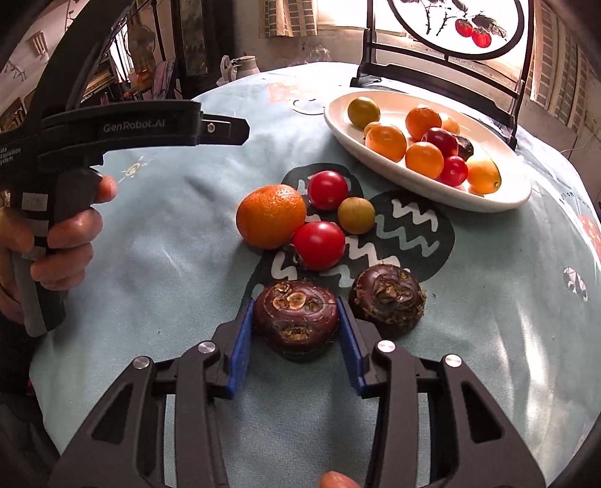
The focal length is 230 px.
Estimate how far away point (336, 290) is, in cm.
13.3
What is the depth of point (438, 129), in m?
0.17
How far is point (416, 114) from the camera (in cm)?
20.3
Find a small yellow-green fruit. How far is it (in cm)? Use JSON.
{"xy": [356, 215], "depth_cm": 14.6}
